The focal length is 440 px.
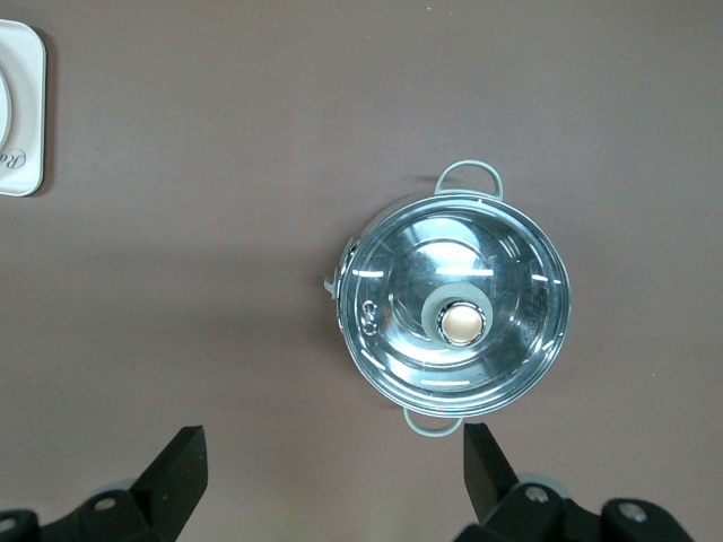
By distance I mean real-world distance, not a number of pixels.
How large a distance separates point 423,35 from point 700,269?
0.47 metres

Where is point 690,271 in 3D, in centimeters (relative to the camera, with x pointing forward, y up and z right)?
(57.0, 0.2, 43.0)

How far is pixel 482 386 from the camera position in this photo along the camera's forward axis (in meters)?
0.50

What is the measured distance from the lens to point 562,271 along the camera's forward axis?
457 millimetres

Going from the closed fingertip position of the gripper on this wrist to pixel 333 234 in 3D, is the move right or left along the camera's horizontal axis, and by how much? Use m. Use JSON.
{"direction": "left", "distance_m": 0.030}

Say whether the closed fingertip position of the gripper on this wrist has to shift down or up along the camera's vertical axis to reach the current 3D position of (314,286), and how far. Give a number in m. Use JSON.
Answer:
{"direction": "up", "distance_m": 0.041}

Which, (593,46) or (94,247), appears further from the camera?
(94,247)

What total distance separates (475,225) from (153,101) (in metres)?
0.45

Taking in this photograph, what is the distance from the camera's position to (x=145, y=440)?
64.5 cm

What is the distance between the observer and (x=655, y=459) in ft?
2.00

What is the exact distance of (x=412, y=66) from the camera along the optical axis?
0.55 metres

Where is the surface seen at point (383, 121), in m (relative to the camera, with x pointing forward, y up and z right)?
(0.561, 0.195, 0.025)

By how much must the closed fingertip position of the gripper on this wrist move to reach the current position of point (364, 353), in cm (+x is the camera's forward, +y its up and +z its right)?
(31.8, -3.0, 1.1)

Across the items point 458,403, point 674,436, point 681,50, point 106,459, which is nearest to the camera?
point 458,403

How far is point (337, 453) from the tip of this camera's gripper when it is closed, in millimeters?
512

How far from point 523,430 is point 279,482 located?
1.190 ft

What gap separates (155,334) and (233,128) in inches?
12.18

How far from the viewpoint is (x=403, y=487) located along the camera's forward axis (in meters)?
0.64

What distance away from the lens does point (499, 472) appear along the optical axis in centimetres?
11.5

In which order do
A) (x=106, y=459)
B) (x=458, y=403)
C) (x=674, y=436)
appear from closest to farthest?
(x=458, y=403)
(x=674, y=436)
(x=106, y=459)

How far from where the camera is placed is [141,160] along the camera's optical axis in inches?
22.98

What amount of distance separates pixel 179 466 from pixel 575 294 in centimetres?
56.7

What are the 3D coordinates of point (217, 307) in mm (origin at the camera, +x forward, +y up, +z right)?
(610, -49, -205)

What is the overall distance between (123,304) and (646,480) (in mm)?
784

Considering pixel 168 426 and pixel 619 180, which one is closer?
pixel 619 180

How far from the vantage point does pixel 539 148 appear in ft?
1.82
